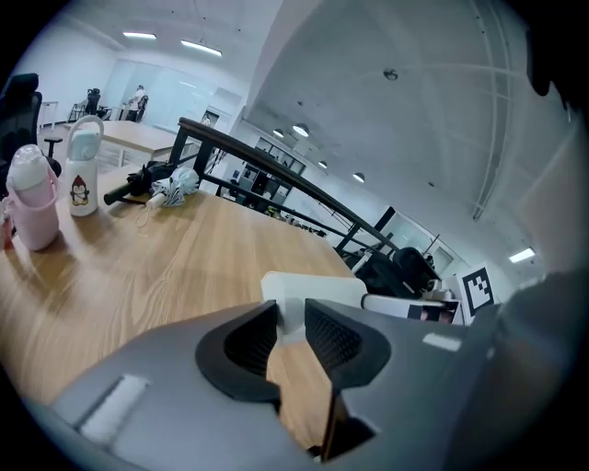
Compute the depth of the spot at pixel [178, 176] in camera coordinates. Round it. Reply in plain English. The depth is 39 cm.
Compute the depth of the spot at pixel [319, 107] in camera coordinates. Round it. Reply in plain English. The depth is 321 cm.
Compute the depth of the spot at pixel [408, 269] in camera coordinates. Round it. Reply in plain English. The depth is 59 cm.
Compute the depth of the spot at pixel [199, 129] in camera coordinates. Round it. Reply in plain English. The depth is 50 cm.
Compute the depth of the spot at pixel [309, 141] in camera coordinates. Round it. Reply in plain English. The depth is 561 cm.
